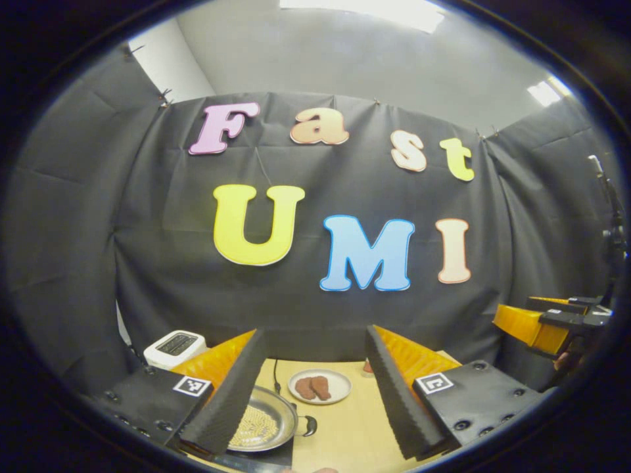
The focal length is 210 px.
<question>How far is the surface at (334, 274) from me, looking through this camera?</question>
<answer>About 76.0 centimetres from the camera.</answer>
<question>Work out how far the surface at (383, 144) is from the surface at (206, 184).</question>
<answer>About 76.7 centimetres, straight-line.</answer>
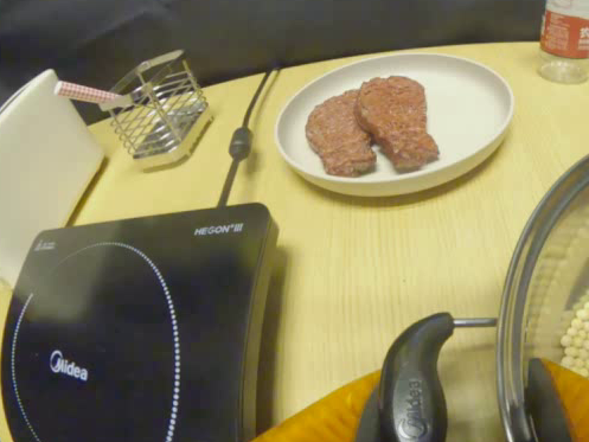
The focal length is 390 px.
<question>How far is the white plate at (469, 119) from me, looking through this camera?</question>
<answer>About 29.9 centimetres from the camera.</answer>
<question>Work out how far the white plate at (469, 119) is from the surface at (479, 155).</question>
<answer>About 8.0 centimetres, straight-line.</answer>
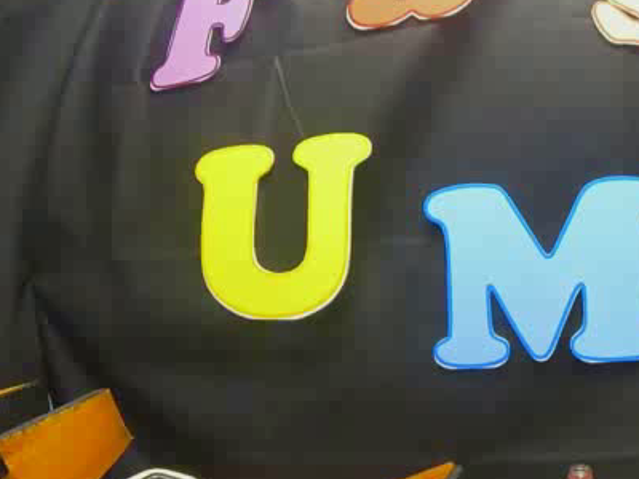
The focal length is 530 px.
<question>How far is the surface at (342, 157) from me, looking through this camera?</question>
<answer>About 80.5 centimetres from the camera.</answer>
<question>Work out how far the surface at (342, 352) is from the surface at (342, 157).</question>
<answer>About 33.5 centimetres, straight-line.</answer>
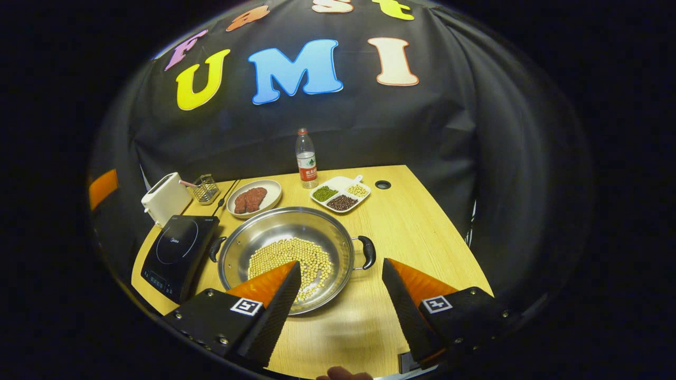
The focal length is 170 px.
<question>How far is the steel pot at (288, 253) from me, looking through this camera?</question>
<answer>About 34.9 centimetres from the camera.</answer>
<question>Work out how far the surface at (401, 302) is from the surface at (442, 141).</question>
<answer>About 69.5 centimetres, straight-line.</answer>
